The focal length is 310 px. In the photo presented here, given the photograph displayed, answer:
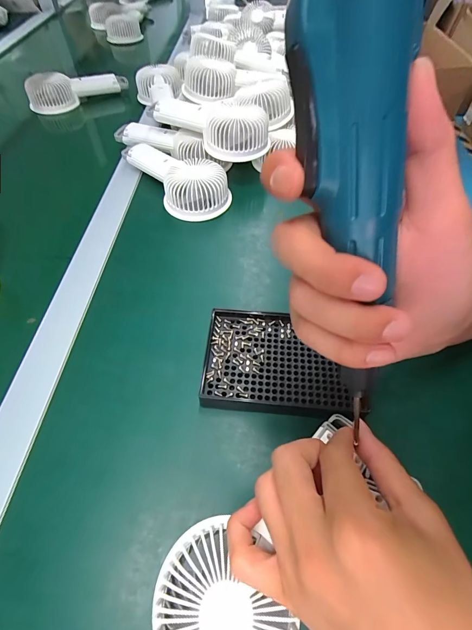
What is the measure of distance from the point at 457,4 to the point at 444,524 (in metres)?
2.875

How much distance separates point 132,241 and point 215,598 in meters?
0.334

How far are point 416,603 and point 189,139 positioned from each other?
50.2 centimetres

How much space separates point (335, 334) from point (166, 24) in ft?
4.605

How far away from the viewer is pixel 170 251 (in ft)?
1.214

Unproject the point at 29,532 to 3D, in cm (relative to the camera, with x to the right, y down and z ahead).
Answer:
(-14.6, 15.3, 22.0)

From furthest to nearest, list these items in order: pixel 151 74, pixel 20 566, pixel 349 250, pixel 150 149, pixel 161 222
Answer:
pixel 151 74, pixel 150 149, pixel 161 222, pixel 20 566, pixel 349 250

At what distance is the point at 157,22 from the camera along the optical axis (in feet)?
3.438

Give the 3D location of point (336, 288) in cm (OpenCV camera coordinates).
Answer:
(4.2, -1.1, 12.9)

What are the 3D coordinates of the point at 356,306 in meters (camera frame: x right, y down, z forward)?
(0.051, -0.004, 0.133)

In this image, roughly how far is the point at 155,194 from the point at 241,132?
0.454 feet

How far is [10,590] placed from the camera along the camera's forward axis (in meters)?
0.203

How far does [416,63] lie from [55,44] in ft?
4.155

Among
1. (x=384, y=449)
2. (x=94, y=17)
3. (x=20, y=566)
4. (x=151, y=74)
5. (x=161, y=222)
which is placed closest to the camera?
(x=384, y=449)

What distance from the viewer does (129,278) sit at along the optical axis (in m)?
0.345

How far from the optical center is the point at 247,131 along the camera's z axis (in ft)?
1.285

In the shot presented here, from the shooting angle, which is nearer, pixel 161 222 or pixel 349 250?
pixel 349 250

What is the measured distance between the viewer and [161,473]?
0.243 m

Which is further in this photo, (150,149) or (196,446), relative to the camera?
(150,149)

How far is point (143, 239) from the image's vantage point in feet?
1.233

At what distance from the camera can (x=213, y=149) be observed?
408 mm

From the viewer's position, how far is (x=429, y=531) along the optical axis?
14.9cm
